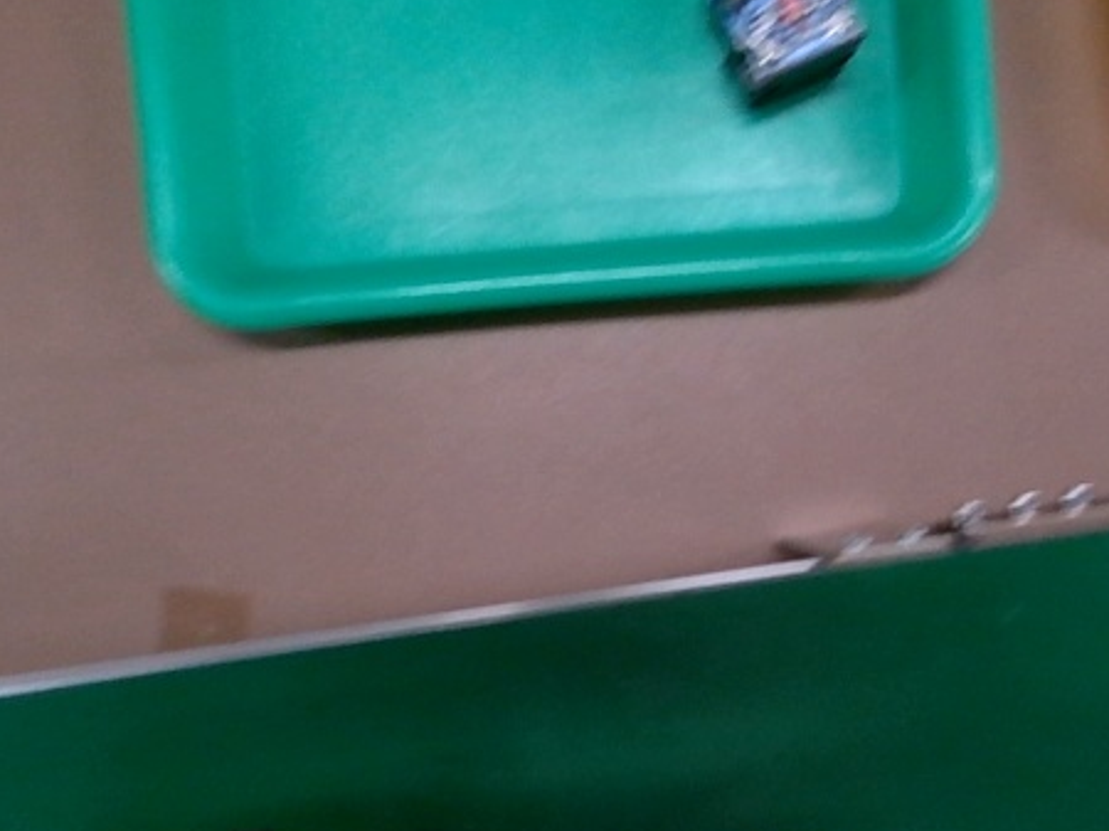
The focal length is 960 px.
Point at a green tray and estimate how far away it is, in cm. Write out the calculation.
Pixel: (548, 218)
Endpoints: (139, 126), (994, 126)
Span in pixels = 994 − 139 = 855 px
Physical span ≈ 25.2 cm
Depth = focal length × physical span / span in pixels = 960 × 25.2 / 855 = 28.3 cm
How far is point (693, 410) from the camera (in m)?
0.308
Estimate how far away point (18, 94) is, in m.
0.303
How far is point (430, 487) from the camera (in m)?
0.310
